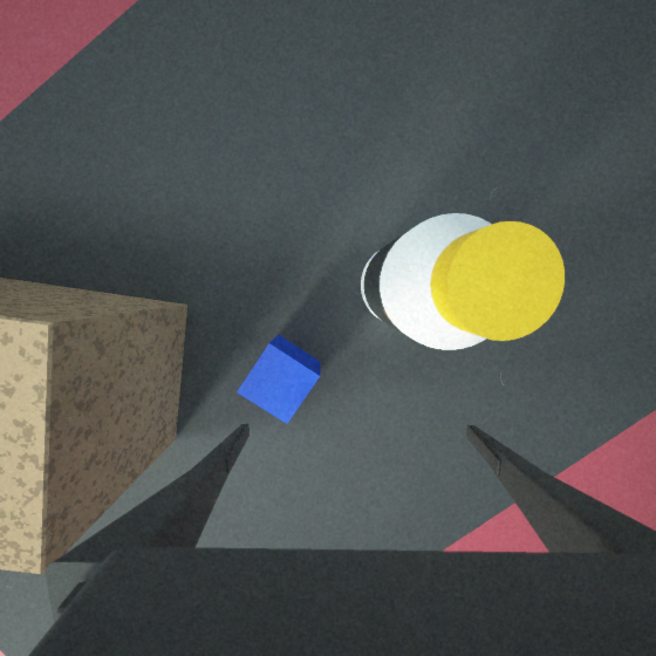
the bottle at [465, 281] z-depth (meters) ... 0.08
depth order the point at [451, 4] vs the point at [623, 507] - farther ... point at [623, 507]
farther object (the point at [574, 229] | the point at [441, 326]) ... point at [574, 229]
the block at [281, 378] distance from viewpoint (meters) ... 0.16
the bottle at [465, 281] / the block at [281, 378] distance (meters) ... 0.11
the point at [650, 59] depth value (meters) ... 0.17
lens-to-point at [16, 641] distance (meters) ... 0.22
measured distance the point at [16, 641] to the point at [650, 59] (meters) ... 0.54
